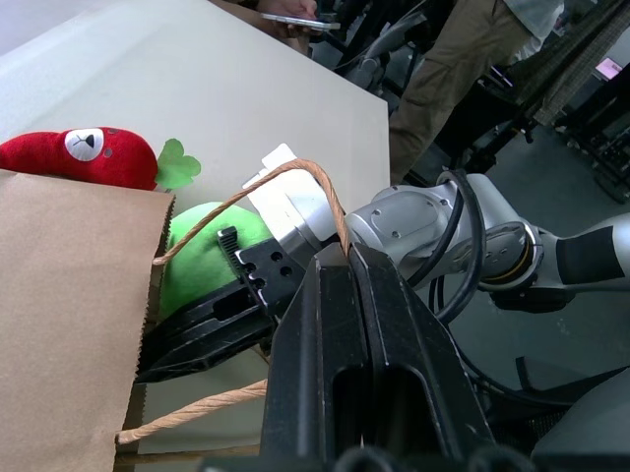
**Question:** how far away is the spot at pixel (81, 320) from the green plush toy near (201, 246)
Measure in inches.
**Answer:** 3.1 in

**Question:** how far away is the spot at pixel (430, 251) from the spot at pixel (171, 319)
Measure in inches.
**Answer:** 5.5 in

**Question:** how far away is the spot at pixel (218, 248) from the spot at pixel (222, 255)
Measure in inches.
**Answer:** 0.3 in

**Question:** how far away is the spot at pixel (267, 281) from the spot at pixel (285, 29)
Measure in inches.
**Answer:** 29.8 in

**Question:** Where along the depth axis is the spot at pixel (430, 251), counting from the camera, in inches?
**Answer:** 8.6 in

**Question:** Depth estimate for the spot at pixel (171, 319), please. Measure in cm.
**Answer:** 15.1 cm

